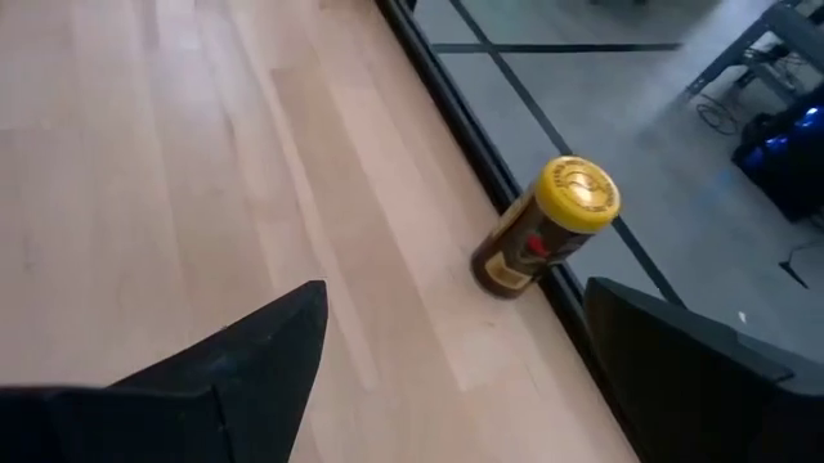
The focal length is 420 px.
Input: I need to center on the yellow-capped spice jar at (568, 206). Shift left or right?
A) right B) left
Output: A
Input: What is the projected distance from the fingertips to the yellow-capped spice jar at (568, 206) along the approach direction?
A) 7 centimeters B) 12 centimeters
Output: B
